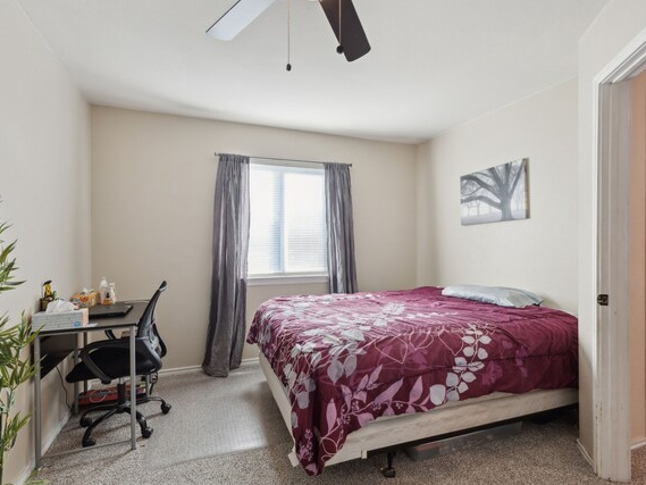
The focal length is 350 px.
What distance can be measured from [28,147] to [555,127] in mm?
3759

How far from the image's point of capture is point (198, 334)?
3.63 metres

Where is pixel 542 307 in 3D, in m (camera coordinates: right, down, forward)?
(1.77, 0.52, 2.80)

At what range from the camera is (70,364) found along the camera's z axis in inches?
111

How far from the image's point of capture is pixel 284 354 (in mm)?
2082

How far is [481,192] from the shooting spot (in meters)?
3.61

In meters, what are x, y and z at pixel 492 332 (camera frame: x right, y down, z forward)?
(1.05, 0.56, 2.15)

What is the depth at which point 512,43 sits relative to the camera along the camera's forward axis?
7.63ft

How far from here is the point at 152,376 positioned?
10.6 feet

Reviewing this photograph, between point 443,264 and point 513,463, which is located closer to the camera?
point 513,463

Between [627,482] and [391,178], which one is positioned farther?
[391,178]

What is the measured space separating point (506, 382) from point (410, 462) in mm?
743

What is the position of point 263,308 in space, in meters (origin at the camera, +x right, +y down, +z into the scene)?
(-0.52, 0.58, 3.04)

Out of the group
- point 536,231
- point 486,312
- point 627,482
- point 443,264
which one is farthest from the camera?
point 443,264

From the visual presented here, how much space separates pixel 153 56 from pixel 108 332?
2.09 metres

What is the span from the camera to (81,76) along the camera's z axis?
2.77 m

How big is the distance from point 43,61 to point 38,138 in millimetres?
541

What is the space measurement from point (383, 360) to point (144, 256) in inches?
106

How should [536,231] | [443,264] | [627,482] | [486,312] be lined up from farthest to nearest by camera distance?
[443,264], [536,231], [486,312], [627,482]

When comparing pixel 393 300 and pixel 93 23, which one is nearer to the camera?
pixel 93 23

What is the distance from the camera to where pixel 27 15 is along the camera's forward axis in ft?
6.67

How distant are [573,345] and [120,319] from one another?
301 centimetres

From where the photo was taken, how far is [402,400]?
1.84 metres
